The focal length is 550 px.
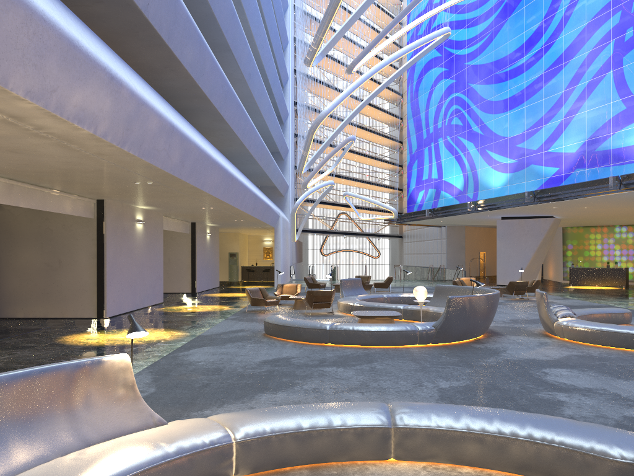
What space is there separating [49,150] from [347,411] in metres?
6.62

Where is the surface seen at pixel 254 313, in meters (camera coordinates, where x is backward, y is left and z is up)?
(-17.13, 1.94, -1.76)

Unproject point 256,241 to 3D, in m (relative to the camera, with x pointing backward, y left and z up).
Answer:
(-43.47, 4.78, 1.22)

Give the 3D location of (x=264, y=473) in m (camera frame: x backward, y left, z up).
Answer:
(-4.51, 0.43, -1.78)

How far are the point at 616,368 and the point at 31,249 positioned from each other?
1501cm

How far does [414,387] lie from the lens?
7.43 metres

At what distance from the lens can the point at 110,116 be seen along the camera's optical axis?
771 cm

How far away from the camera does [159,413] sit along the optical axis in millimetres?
6251

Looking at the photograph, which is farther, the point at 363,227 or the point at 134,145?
the point at 363,227

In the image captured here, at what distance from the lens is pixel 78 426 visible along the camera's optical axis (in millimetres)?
4054

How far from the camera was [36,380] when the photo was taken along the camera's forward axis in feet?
12.8

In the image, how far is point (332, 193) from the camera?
48.8 metres

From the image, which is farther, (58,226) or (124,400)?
(58,226)

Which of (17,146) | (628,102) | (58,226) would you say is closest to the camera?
(17,146)

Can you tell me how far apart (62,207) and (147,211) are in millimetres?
5480

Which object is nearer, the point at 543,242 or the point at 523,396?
the point at 523,396

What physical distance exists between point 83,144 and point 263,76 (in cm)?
2384

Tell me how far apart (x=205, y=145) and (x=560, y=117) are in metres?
18.9

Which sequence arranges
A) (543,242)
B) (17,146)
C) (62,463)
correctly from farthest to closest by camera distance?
(543,242) → (17,146) → (62,463)

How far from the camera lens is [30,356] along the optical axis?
9.86m

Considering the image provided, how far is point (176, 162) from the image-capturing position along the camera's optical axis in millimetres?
11116

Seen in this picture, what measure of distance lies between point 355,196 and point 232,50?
71.4 feet

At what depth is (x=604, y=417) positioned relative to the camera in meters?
6.05
